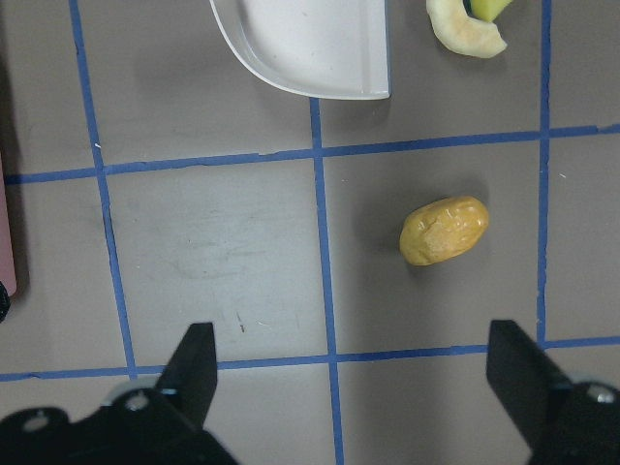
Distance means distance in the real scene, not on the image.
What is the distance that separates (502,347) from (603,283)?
44.4 cm

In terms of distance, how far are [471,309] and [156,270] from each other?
1.161 feet

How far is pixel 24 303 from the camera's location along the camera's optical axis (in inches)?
20.11

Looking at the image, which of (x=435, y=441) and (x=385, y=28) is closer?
(x=385, y=28)

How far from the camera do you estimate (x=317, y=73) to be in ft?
1.53

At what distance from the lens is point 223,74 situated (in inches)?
19.01

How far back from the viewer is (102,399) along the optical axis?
1.684 ft

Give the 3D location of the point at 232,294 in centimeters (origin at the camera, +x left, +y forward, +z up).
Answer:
(9.2, 50.3, -7.1)

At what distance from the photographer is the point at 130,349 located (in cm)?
51.1

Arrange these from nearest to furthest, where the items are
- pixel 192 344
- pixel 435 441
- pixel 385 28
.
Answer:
pixel 192 344 < pixel 385 28 < pixel 435 441

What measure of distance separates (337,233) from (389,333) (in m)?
0.13

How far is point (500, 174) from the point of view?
485mm

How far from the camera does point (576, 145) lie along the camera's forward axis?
1.578 ft

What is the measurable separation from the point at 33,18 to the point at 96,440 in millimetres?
547

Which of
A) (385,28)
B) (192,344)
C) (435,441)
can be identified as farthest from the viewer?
(435,441)

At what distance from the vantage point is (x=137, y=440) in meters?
0.09

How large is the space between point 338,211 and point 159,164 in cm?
20.4

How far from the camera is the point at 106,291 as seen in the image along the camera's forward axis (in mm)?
507

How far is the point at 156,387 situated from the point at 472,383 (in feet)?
1.54

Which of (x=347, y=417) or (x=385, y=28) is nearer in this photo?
(x=385, y=28)

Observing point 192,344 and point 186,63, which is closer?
point 192,344

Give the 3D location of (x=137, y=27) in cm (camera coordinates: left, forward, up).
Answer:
(19.1, 48.1, 22.0)

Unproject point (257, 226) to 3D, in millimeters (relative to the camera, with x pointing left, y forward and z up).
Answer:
(63, 496, 6)
